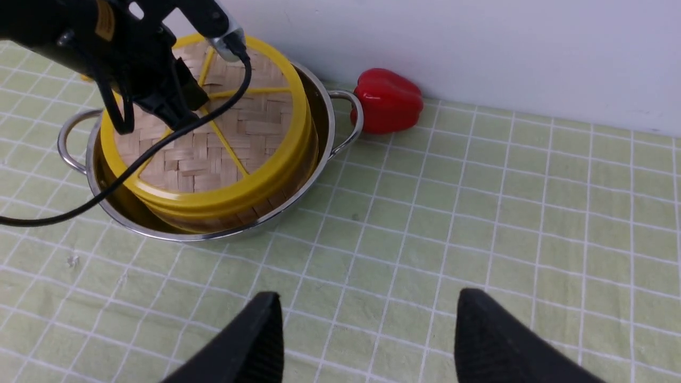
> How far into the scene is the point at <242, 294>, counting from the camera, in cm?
About 51.7 centimeters.
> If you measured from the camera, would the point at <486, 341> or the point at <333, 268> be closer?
The point at <486, 341>.
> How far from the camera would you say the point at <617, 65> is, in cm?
About 53.7 centimeters.
